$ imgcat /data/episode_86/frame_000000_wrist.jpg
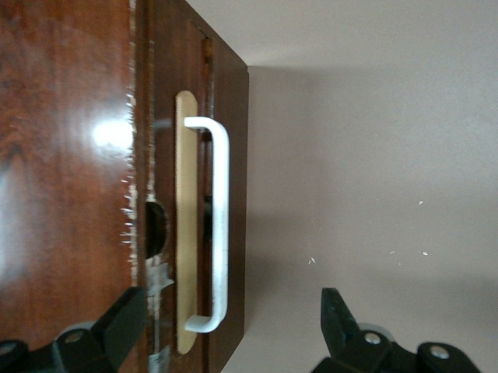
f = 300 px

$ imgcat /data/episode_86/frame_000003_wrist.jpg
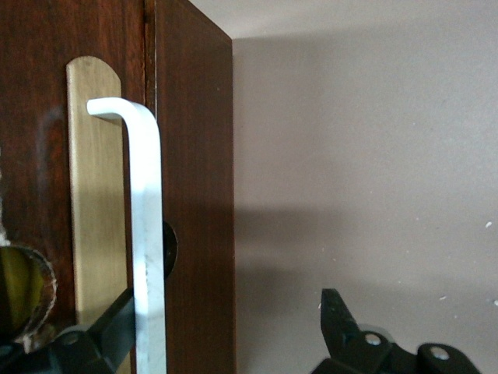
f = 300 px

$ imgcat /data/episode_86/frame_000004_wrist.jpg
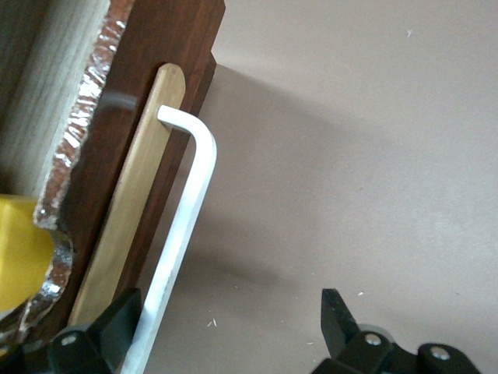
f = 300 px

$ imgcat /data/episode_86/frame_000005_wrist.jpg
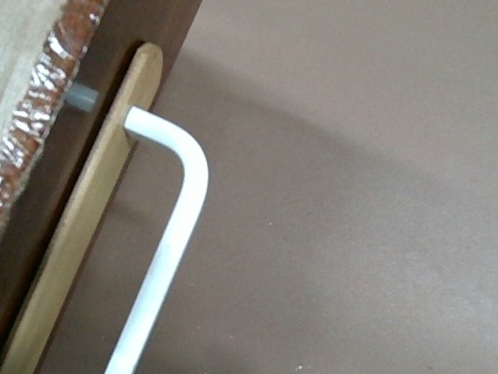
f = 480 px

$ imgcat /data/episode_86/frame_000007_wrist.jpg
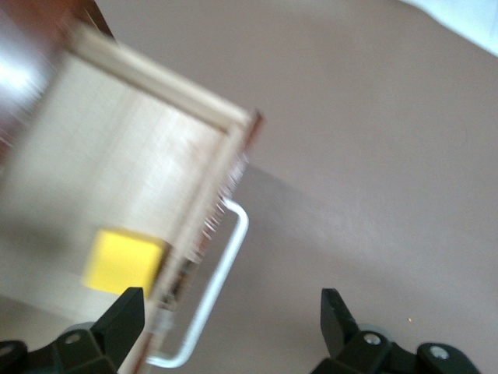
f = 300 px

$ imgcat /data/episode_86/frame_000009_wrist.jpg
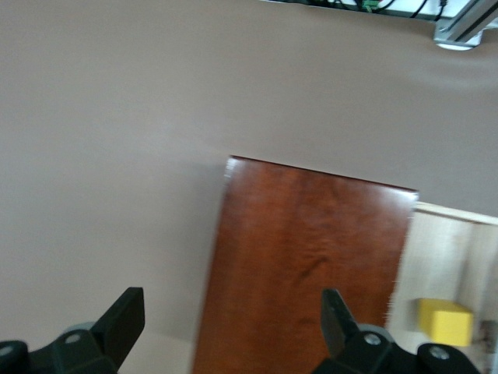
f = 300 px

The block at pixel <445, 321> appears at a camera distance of 421 mm.
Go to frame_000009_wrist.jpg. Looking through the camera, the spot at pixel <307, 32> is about 622 mm away.
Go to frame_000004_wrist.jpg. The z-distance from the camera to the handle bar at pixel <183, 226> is 134 mm.
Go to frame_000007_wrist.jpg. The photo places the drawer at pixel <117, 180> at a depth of 300 mm.
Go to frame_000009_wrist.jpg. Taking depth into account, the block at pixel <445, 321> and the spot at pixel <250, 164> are 353 mm apart.
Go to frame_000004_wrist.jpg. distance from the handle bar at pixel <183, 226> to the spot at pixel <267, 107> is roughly 187 mm
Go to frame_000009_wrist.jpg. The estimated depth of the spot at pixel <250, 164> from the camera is 425 mm.
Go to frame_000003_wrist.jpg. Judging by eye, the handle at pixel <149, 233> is 129 mm from the camera.
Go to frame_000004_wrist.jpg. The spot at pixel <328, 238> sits 266 mm from the camera.
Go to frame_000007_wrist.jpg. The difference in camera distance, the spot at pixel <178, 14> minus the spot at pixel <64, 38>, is 219 mm.
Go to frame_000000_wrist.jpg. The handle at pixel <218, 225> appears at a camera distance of 222 mm.
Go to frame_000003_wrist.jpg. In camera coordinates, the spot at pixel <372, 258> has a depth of 237 mm.
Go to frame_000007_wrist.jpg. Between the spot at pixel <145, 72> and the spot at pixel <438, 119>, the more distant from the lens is the spot at pixel <438, 119>.
